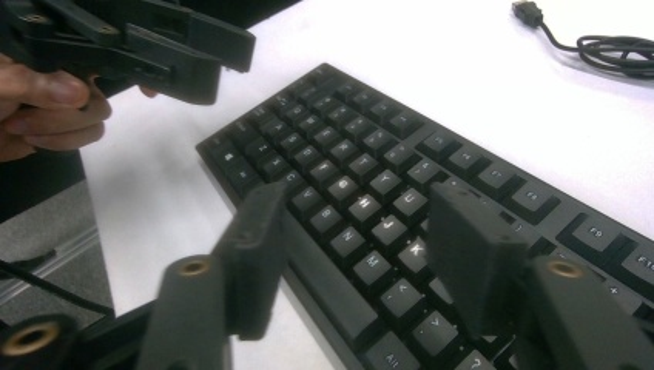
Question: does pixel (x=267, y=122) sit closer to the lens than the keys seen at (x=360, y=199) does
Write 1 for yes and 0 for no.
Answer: 0

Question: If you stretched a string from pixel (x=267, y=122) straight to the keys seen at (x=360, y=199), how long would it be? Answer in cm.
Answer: 10.5 centimeters

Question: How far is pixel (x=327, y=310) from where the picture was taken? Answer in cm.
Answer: 15.0 centimeters

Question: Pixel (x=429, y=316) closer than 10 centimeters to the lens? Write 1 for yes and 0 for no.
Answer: 0

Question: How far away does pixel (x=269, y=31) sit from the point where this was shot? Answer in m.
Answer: 0.387 meters

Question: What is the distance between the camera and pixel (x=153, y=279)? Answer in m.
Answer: 0.203 meters

